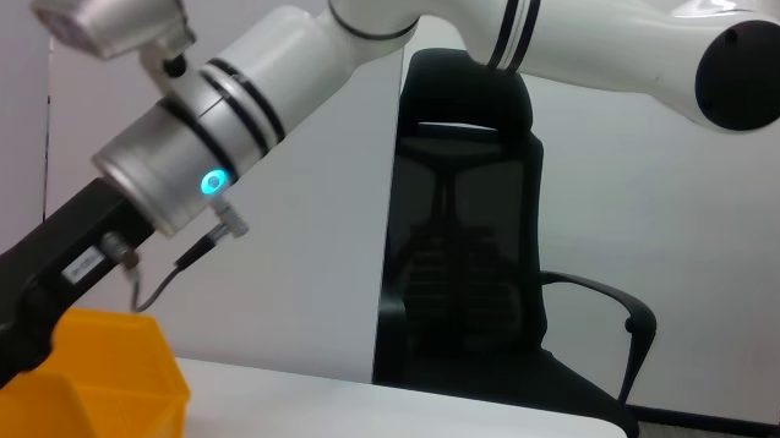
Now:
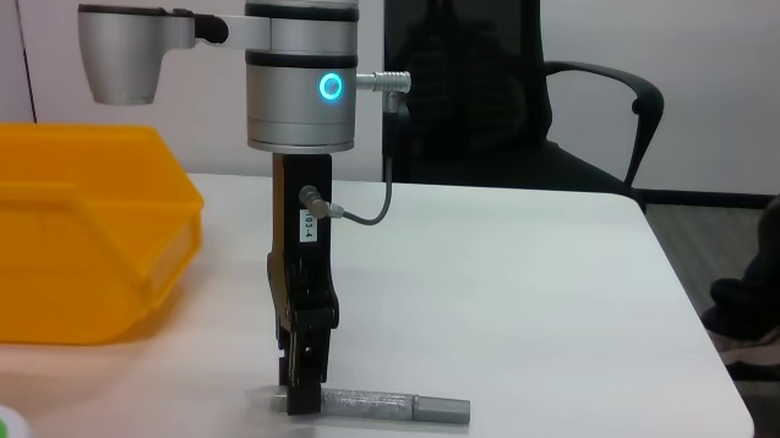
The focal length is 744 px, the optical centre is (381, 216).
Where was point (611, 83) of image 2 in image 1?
[605, 299]
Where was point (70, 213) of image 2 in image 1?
[59, 401]
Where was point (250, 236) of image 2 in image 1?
[232, 432]
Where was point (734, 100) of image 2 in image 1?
[728, 325]
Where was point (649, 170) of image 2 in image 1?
[645, 387]
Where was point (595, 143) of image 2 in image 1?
[591, 354]
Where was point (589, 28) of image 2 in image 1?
[586, 242]
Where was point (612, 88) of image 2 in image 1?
[606, 304]
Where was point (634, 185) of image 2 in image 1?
[629, 402]
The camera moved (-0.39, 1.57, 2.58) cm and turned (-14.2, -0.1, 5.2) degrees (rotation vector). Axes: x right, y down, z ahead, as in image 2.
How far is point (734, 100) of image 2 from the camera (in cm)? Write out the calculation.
Match in image 1: (728, 325)
Lens distortion: small
Without the rotation = (728, 325) rotated by (14.2, 0.1, -5.2) degrees = (730, 108)
Shift in y = 108 - 100 = 8 px, too small to triangulate
Depth ≈ 260.3 cm
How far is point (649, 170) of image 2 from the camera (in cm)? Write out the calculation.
Match in image 1: (645, 387)
Lens distortion: small
Without the rotation = (645, 387) rotated by (14.2, 0.1, -5.2) degrees = (647, 176)
Shift in y = 176 - 170 = 6 px, too small to triangulate
Depth ≈ 273.0 cm
